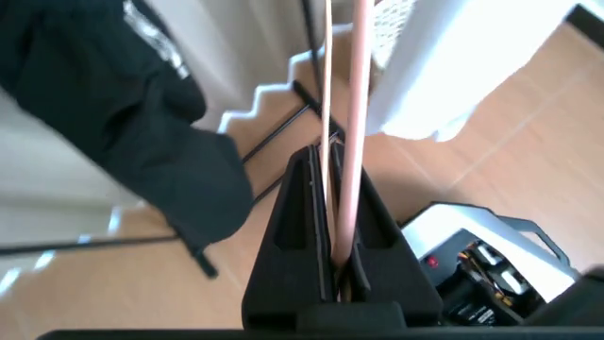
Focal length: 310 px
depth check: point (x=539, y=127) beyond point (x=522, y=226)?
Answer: yes
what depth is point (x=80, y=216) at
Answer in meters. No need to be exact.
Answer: 1.15
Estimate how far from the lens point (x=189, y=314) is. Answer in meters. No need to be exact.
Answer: 1.21
